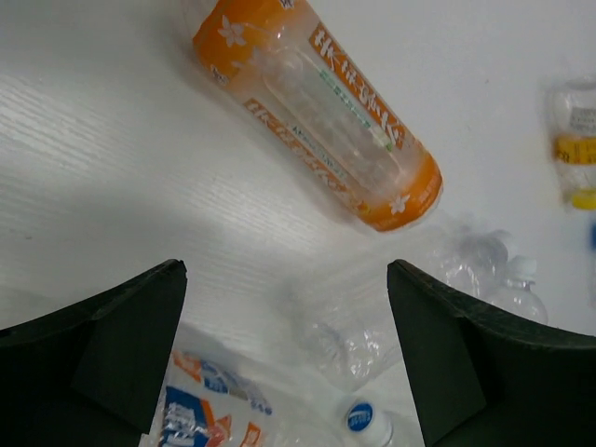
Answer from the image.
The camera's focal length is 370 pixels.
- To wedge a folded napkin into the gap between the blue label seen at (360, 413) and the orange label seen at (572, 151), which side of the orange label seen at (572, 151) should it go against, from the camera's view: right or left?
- left
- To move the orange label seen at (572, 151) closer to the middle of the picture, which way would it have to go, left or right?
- left
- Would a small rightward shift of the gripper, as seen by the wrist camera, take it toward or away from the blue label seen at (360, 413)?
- toward
